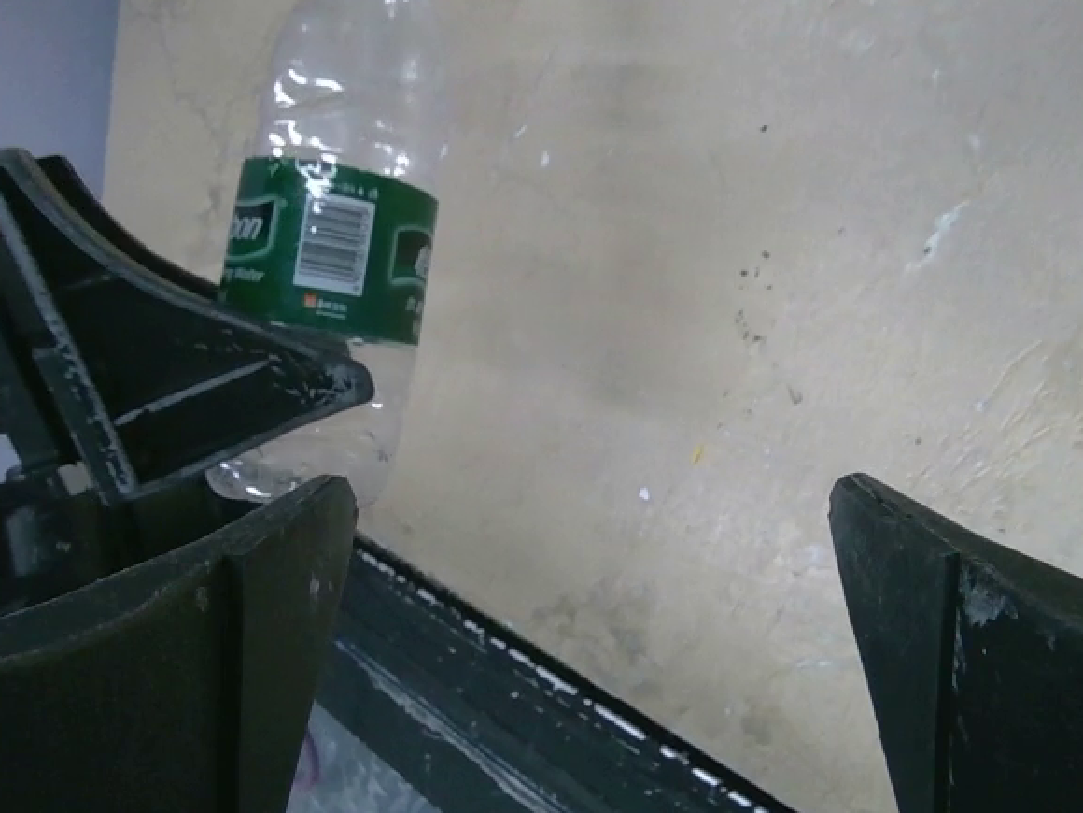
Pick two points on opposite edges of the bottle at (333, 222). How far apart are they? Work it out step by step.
Physical size ≈ 6.5 cm
Endpoints: (235, 208), (433, 237)
Size in pixels = √((433 − 235)² + (237 − 208)²) = 200 px
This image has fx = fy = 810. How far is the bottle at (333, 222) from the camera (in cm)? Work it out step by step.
Distance = focal length × physical size ÷ size in pixels = 810 × 6.5 ÷ 200 = 26.3 cm
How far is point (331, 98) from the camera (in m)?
0.28
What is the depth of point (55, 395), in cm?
22.0
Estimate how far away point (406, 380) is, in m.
0.31
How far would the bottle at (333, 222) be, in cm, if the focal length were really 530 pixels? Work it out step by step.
Distance = focal length × physical size ÷ size in pixels = 530 × 6.5 ÷ 200 = 17.2 cm
